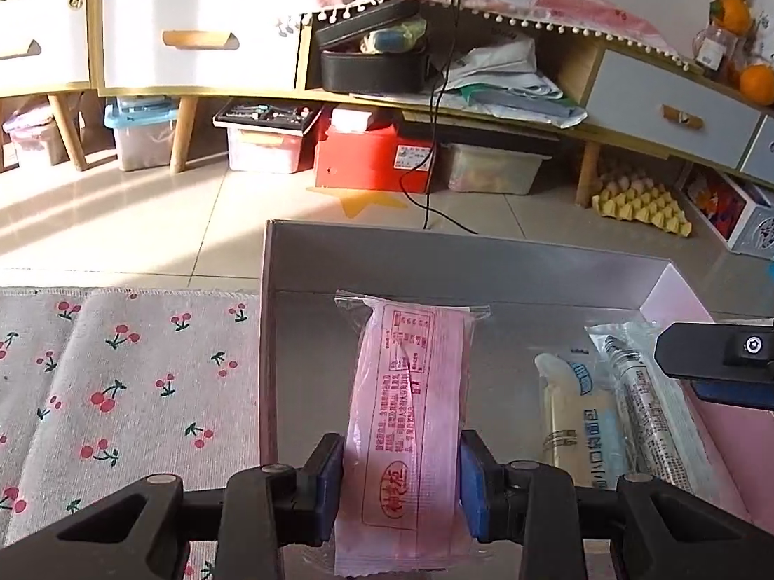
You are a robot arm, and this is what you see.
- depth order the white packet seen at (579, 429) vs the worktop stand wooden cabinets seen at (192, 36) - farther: worktop stand wooden cabinets
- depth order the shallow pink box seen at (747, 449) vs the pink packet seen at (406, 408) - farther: shallow pink box
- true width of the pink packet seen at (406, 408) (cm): 3
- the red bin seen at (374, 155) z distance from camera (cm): 95
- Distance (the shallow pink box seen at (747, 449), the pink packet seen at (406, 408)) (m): 0.21
